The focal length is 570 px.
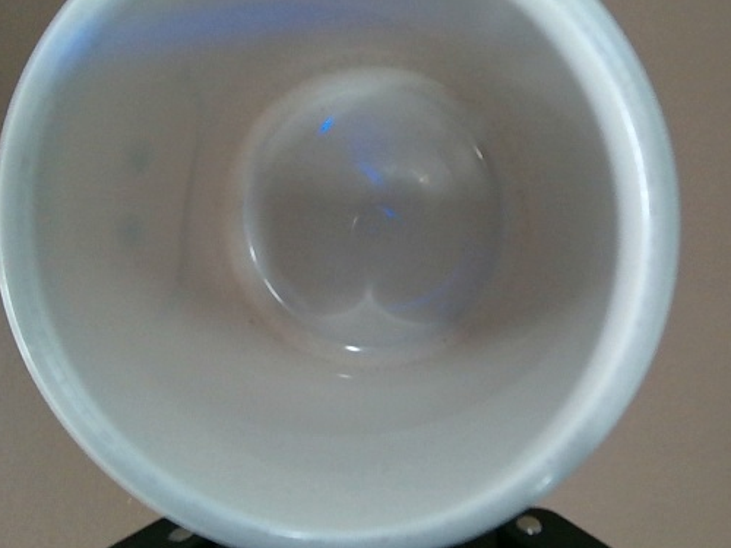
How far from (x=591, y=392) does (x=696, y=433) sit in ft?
0.526

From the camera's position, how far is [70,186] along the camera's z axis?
9.2 cm

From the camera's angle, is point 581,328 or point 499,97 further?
point 499,97

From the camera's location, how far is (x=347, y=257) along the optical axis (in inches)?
6.59

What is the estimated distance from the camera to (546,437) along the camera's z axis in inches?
3.12

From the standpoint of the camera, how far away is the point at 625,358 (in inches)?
3.14

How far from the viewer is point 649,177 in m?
0.157

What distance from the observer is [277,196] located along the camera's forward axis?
0.165 meters

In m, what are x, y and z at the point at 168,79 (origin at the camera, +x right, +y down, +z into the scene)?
(-0.038, -0.038, 0.111)

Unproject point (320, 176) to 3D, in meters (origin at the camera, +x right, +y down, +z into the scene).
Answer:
(-0.013, -0.028, 0.164)

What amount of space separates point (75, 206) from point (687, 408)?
0.209 meters

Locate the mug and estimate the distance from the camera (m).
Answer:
(332, 227), 0.167 m

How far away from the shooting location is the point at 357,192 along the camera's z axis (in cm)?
16.4

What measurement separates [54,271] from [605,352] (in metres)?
0.082

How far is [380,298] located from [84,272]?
0.088m

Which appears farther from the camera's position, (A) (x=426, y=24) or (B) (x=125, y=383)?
(A) (x=426, y=24)

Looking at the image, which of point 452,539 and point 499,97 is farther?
point 499,97

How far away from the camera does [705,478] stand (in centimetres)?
20.4
